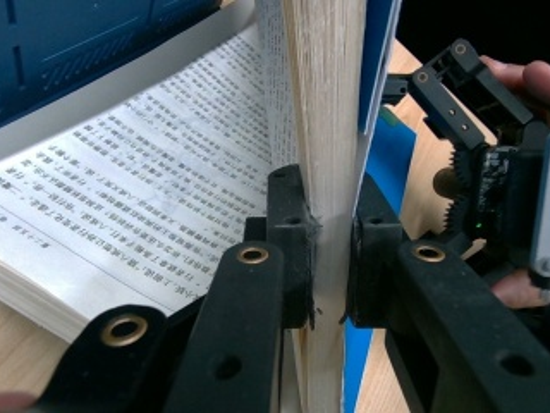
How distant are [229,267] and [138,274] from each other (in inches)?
4.98

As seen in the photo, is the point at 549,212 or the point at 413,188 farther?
the point at 413,188

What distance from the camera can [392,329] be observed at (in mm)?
85

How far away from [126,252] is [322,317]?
0.124 meters

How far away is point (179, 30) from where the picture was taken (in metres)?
0.260

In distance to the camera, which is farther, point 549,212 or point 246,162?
point 246,162

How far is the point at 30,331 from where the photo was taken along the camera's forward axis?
15.7 centimetres

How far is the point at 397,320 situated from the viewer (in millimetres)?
82

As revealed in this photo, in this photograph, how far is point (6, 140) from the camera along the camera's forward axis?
184 millimetres

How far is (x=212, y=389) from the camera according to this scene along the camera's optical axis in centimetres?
4.8

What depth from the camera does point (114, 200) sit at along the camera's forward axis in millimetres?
195

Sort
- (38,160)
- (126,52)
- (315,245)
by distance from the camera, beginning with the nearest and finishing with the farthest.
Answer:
(315,245) < (38,160) < (126,52)

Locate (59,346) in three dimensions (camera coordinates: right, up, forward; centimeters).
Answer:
(-9.0, -5.9, 16.0)

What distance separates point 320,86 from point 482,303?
54 millimetres

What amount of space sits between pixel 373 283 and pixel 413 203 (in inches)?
9.29

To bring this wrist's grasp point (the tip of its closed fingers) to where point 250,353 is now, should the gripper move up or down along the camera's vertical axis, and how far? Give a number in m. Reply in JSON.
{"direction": "down", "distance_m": 0.026}

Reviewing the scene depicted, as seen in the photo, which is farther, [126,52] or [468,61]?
[126,52]

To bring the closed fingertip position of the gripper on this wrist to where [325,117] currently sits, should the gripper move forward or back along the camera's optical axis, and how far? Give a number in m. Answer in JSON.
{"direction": "back", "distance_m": 0.022}

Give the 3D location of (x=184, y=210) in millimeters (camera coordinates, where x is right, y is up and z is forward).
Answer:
(-50, -2, 210)

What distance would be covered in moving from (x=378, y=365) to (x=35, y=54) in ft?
0.793

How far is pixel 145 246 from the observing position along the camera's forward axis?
7.57 inches

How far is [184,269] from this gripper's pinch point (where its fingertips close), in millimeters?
111

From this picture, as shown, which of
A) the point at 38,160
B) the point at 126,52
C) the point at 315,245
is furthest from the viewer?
the point at 126,52

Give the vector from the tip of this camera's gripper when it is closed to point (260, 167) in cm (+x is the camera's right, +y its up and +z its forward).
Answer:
(-1.9, 2.1, 14.0)

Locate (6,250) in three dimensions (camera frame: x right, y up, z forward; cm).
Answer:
(-11.6, -1.9, 16.5)

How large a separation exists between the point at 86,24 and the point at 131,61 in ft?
0.184

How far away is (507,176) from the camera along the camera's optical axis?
0.181 m
